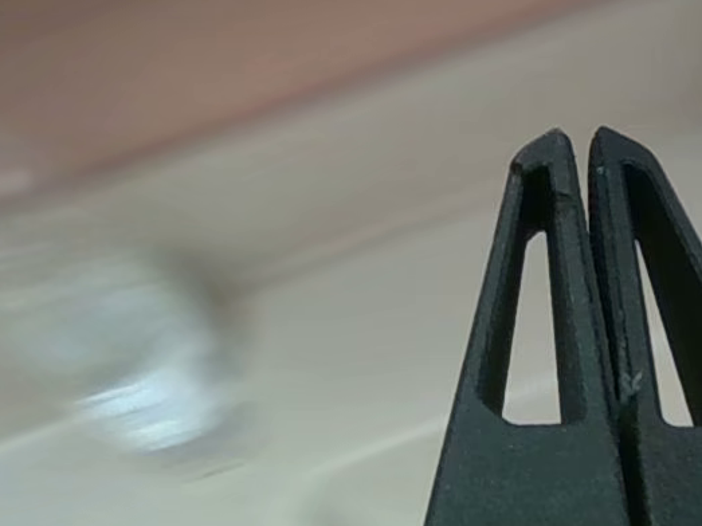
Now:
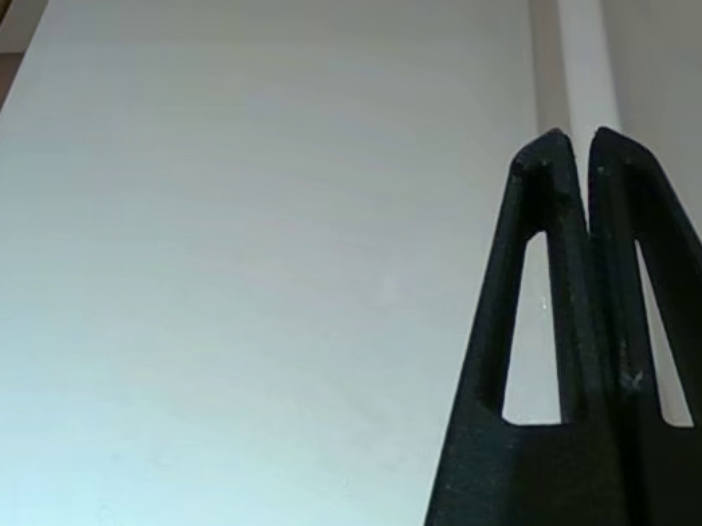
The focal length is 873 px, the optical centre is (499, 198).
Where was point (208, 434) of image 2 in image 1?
out of view
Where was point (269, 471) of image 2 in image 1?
out of view
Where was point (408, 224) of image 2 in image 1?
out of view
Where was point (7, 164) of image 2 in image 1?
out of view
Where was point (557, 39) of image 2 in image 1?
out of view
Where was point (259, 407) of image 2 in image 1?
out of view
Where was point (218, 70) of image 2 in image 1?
out of view
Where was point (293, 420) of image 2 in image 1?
out of view
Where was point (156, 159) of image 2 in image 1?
out of view
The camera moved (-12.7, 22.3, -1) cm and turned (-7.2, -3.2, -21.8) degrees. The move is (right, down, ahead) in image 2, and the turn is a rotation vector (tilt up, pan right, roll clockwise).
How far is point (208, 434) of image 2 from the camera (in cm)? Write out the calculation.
Match in image 1: out of view, so can't triangulate
Estimated depth: about 27.0 cm
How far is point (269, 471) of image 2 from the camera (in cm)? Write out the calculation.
Match in image 1: out of view, so can't triangulate
Estimated depth: about 26.3 cm
